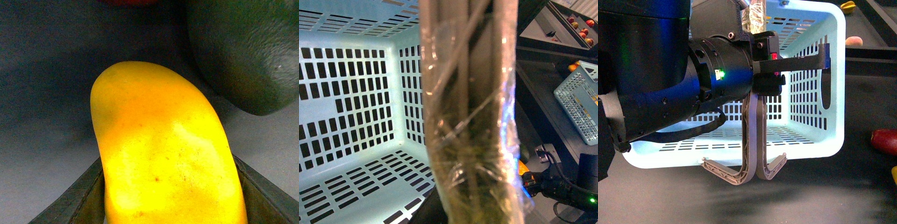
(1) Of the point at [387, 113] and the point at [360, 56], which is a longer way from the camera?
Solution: The point at [387, 113] is the more distant one.
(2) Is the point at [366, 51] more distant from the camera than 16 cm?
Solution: Yes
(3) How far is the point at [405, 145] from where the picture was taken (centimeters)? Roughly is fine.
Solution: The point at [405, 145] sits about 37 cm away.
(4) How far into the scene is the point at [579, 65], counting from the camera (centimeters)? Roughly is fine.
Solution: 89 cm.
